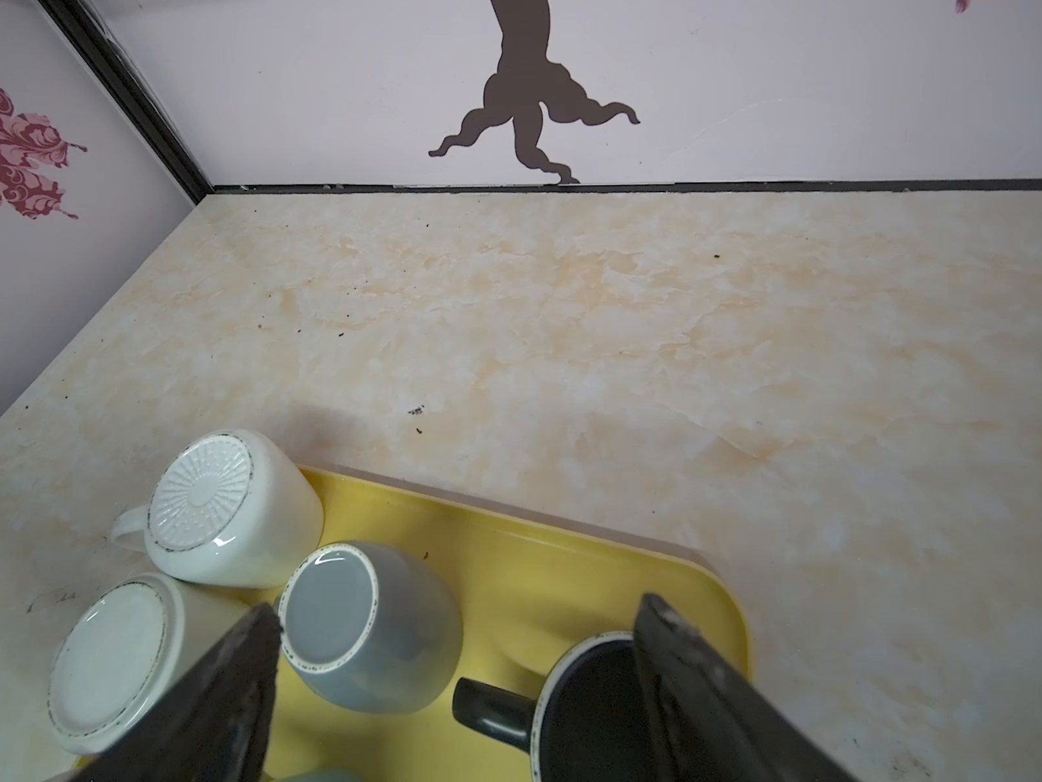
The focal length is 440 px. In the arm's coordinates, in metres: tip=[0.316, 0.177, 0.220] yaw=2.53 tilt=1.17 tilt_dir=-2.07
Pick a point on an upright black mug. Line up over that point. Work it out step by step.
Upright black mug: pixel (590, 696)
Where the gripper would land: (529, 695)
Offset right in the picture ≈ 0.025 m
Offset up in the picture ≈ -0.002 m
Picture right, in the arm's axes = (cos(yaw), sin(yaw)) = (cos(2.53), sin(2.53)) = (-0.819, 0.574)
Picture up, in the arm's axes = (-sin(yaw), cos(yaw)) = (-0.574, -0.819)
Move = offset right × picture right + offset up × picture up = 0.025 × (-0.819, 0.574) + (-0.002) × (-0.574, -0.819) = (-0.019, 0.016) m
Target = tip + move = (0.316, 0.177) + (-0.019, 0.016) = (0.297, 0.193) m
Length of the move = √((-0.019)² + 0.016²) = 0.025 m
Already lined up (within 0.02 m)? 0.025 ≥ 0.02, so no
